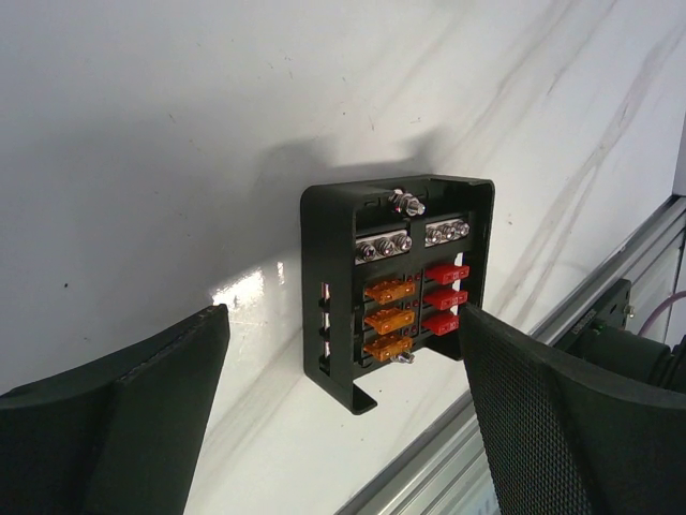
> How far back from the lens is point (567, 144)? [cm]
Somewhere near 29.7 centimeters.
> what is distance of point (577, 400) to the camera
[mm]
I'd estimate 75 millimeters.
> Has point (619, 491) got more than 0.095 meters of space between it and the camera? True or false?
false
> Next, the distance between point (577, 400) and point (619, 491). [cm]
approx 1.5 centimeters
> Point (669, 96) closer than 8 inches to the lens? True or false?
false
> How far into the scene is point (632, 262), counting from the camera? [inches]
Depth: 18.0 inches.
